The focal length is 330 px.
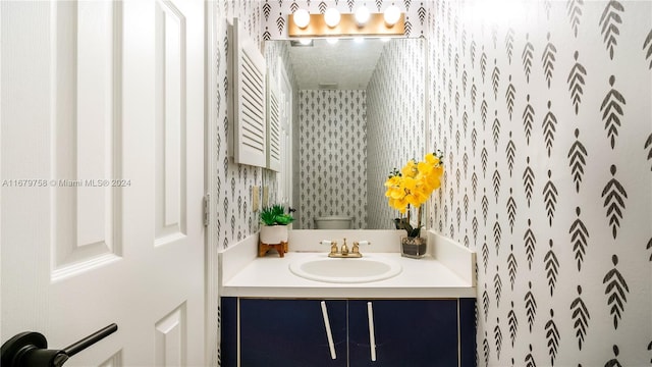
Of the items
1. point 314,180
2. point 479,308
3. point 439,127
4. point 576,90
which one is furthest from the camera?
point 314,180

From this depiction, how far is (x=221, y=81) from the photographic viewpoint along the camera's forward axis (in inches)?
48.4

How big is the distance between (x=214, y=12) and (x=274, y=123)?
70 centimetres

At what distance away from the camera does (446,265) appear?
147cm

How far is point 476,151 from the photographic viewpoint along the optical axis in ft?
3.82

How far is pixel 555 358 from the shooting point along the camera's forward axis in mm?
730

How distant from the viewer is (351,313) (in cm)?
118

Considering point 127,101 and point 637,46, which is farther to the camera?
point 127,101

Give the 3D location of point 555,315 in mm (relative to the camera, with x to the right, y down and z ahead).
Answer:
(509, 292, 728)

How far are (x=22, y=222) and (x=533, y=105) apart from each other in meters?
1.03

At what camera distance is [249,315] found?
119 centimetres

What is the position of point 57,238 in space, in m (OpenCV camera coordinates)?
(-0.44, 0.09, 0.53)

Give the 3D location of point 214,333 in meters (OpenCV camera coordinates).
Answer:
(-0.39, 0.52, 1.14)

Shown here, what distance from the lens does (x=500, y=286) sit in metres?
0.99

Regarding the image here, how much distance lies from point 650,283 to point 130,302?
3.10ft

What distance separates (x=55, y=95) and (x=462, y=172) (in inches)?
49.7

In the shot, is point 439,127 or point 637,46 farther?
point 439,127

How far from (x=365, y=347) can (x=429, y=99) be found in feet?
4.09

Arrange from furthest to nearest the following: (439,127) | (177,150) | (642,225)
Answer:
(439,127)
(177,150)
(642,225)

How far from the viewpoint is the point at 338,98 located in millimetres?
1863

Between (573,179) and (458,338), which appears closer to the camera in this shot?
(573,179)

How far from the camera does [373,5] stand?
1.84 meters

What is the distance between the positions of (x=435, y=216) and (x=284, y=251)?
0.80 meters
